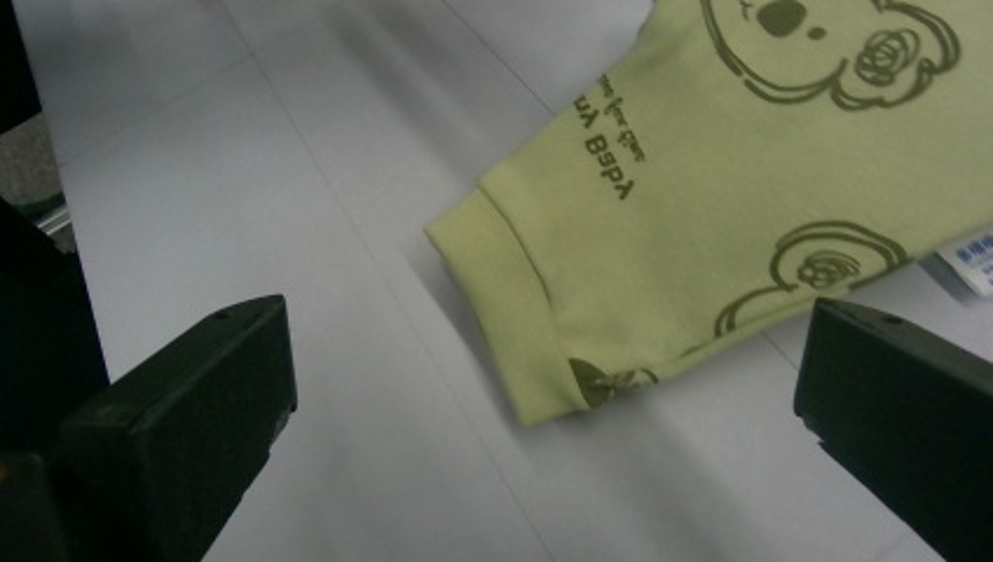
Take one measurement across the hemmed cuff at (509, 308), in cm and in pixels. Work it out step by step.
Actual span ≈ 6.8 cm
Opposite edges: (458, 206), (562, 413)
Span in pixels = √((562 - 458)² + (413 - 206)²) = 232 px
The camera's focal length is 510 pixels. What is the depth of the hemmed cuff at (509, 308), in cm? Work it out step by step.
Depth = focal length × actual span / span in pixels = 510 × 6.8 / 232 = 14.9 cm
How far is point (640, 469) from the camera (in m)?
0.149
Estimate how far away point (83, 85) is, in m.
0.264
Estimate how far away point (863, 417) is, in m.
0.078
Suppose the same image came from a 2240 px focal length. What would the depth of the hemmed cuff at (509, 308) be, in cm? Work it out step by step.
Depth = focal length × actual span / span in pixels = 2240 × 6.8 / 232 = 65.7 cm
